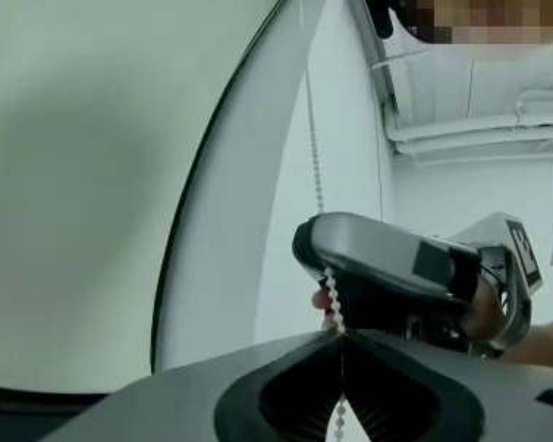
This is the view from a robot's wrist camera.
Compute the depth of the point at (x=443, y=80) in camera coordinates.
1.19 m from the camera.
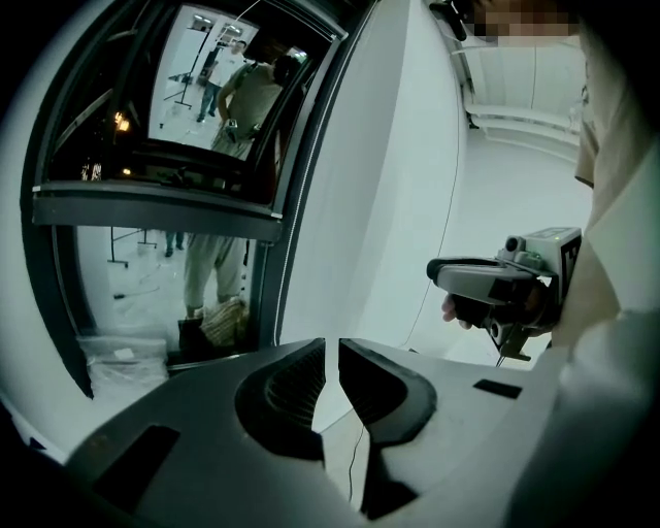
Compute the depth of the point at (x=266, y=316) in camera coordinates.
0.56 m from the camera.
